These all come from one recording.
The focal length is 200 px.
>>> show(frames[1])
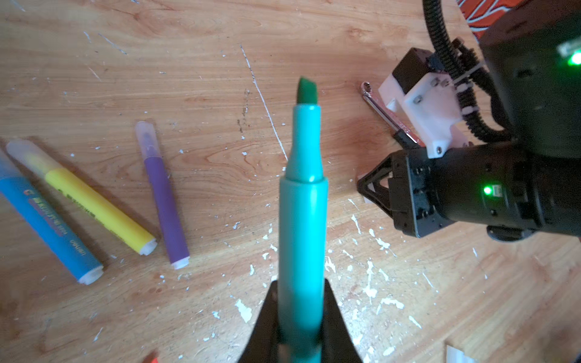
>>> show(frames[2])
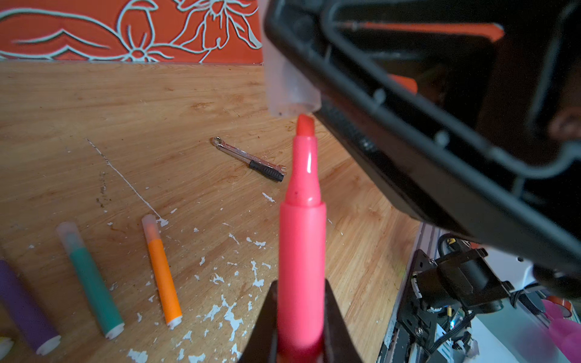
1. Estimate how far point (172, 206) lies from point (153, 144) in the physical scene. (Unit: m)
0.123 m
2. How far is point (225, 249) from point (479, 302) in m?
0.394 m
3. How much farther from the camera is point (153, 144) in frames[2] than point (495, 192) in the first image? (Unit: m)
0.223 m
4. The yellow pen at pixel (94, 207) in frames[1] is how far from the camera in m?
0.168 m
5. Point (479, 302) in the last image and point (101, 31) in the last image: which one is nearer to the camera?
point (479, 302) in the last image
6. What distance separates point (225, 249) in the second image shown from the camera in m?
0.306 m
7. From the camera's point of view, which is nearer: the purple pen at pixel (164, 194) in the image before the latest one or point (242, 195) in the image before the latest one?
the purple pen at pixel (164, 194) in the image before the latest one
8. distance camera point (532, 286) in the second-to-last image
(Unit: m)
0.320 m
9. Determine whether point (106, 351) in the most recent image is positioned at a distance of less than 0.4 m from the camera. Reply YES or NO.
YES
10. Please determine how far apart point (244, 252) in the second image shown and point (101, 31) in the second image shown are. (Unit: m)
0.504 m
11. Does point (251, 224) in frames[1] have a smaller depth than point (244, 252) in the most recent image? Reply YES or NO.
YES
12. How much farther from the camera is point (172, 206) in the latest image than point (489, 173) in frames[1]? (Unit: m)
0.170 m
